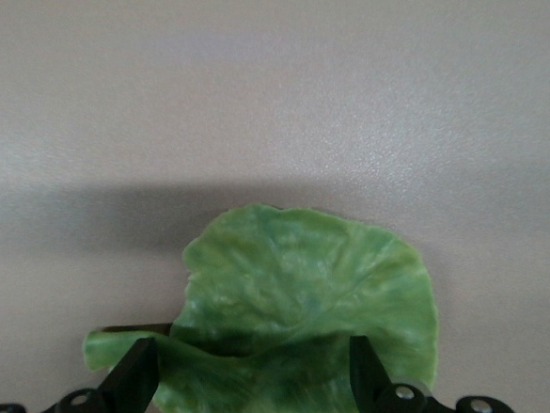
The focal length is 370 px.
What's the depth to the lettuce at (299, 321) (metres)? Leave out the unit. 0.140
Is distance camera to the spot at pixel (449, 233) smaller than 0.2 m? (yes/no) Yes.
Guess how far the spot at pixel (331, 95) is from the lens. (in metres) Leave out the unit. 0.143
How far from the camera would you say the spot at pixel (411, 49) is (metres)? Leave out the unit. 0.141
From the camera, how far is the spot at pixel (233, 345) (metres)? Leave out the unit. 0.142
